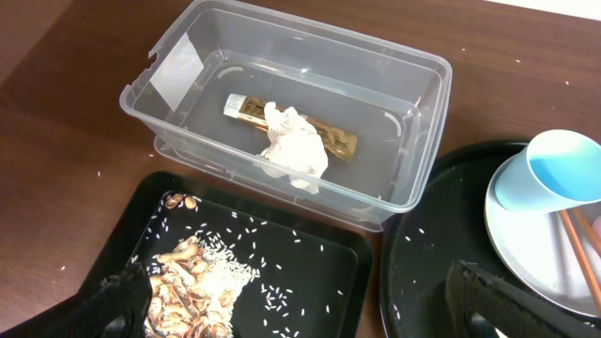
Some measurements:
What's the approach distance from the fingertips to the shallow black tray at (317, 272)?
=> 7.2 in more.
How far past the fingertips, in the pointing direction, is the light blue cup at (547, 168)?
=> 8.8 in more.
How far do I shift left or right to line up with the light blue cup at (547, 168)?
=> 10.5 in right, more or less.
In the left-right direction, how far is the shallow black tray at (317, 272) from the fingers?
=> Something like 0.7 in right.
